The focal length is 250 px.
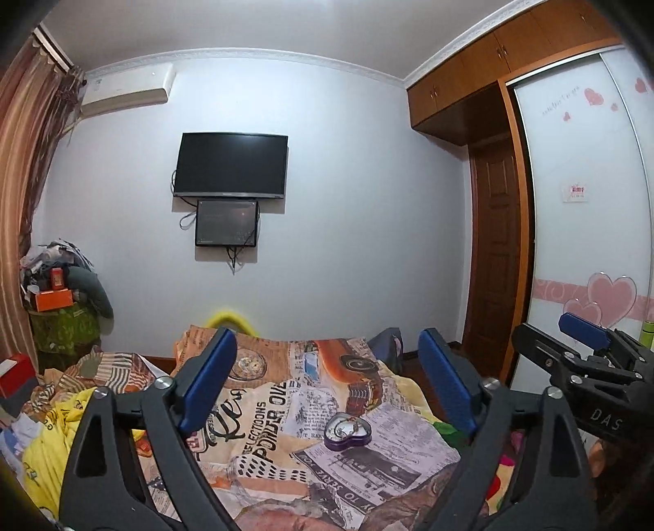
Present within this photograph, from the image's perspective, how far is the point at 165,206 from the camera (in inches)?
53.85

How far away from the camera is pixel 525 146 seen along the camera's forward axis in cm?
92.8

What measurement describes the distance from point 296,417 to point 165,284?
1363 mm

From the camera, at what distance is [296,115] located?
62.53 inches

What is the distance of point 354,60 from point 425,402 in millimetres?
2330

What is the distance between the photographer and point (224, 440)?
386 millimetres

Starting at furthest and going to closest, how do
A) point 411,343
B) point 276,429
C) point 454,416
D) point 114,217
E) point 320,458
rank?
1. point 411,343
2. point 114,217
3. point 276,429
4. point 320,458
5. point 454,416

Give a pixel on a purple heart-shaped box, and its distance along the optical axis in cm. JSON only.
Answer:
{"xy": [348, 433], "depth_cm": 44.7}

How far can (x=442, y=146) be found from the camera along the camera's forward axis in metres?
2.007

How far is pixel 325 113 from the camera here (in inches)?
65.03

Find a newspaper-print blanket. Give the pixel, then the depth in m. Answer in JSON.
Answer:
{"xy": [286, 409], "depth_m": 0.523}

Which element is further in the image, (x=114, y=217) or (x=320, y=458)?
(x=114, y=217)

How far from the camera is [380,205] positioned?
1833 mm

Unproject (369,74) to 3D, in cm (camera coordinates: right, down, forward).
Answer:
(36.0, -164.5, 170.7)

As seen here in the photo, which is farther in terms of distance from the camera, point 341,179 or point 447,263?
point 447,263

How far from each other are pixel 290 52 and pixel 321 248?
1.606 metres

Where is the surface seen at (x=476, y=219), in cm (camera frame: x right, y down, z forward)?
(138.2, -41.4, 201.8)

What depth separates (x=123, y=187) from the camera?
124.2 cm

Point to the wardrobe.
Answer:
(581, 204)

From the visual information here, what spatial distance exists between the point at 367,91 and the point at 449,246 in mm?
1536
